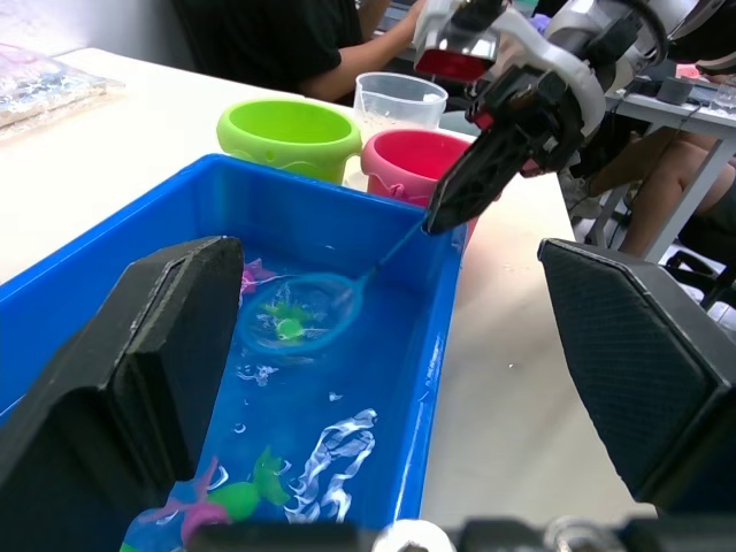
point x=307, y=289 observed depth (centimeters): 30.3
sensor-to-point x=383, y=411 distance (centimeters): 23.4
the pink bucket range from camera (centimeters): 39.2
